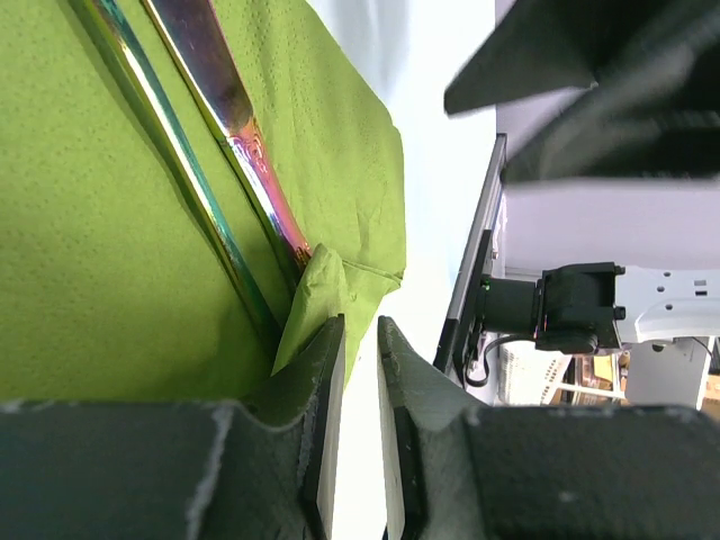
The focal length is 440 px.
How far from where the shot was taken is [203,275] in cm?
10.5

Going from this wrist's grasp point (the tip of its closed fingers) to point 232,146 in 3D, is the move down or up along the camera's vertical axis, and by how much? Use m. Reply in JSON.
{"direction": "up", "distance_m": 0.049}

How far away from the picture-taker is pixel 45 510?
30 millimetres

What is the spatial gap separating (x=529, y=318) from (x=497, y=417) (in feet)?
1.50

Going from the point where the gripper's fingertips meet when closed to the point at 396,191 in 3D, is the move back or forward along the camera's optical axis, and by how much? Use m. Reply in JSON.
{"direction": "forward", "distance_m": 0.067}

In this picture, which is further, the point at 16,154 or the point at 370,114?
the point at 370,114

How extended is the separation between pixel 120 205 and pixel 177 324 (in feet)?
0.10

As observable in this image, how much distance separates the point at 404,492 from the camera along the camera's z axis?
6.1 cm

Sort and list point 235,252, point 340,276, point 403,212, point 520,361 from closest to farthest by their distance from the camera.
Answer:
1. point 235,252
2. point 340,276
3. point 403,212
4. point 520,361

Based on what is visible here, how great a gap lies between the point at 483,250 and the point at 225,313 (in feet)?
1.46

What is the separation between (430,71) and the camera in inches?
10.79

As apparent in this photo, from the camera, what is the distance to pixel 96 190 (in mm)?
79

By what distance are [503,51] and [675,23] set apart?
7.1cm

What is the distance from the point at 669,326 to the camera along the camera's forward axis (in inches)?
15.23

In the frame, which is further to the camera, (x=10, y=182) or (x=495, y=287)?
(x=495, y=287)

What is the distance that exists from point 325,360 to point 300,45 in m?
0.10

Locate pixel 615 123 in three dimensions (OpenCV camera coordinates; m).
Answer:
(0.090, -0.053, 0.155)

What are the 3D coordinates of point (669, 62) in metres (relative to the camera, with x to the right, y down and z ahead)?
(0.099, -0.068, 0.141)

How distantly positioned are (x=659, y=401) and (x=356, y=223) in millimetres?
1162

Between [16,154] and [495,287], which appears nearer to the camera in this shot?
[16,154]

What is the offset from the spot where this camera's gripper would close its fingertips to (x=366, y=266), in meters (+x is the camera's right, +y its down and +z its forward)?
(0.003, -0.021, 0.031)

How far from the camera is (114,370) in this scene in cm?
8.5

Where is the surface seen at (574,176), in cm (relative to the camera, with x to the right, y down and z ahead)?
(8.0, -3.7, 16.7)

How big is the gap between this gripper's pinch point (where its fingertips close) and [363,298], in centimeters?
2.9

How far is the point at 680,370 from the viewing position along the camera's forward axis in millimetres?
982

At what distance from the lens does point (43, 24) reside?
0.225 feet

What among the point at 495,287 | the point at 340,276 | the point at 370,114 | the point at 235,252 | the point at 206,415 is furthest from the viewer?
the point at 495,287
